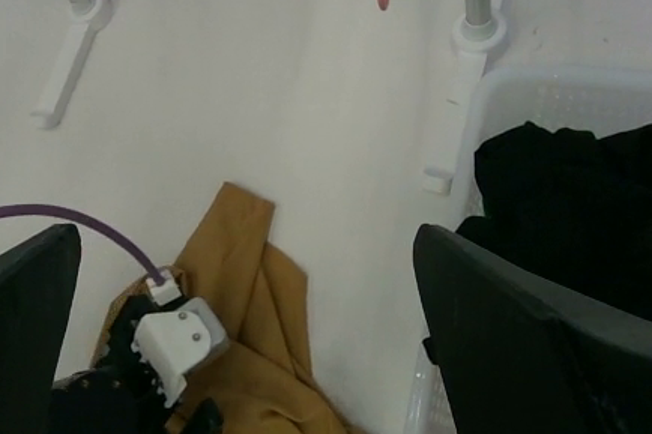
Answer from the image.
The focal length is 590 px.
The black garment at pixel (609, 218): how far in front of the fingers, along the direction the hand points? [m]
0.129

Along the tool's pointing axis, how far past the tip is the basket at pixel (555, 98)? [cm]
27.9

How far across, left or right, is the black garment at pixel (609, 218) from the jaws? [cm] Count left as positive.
-23.1

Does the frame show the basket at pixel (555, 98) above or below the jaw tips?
above

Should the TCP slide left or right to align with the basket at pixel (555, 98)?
right

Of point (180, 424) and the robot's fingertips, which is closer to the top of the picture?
the robot's fingertips

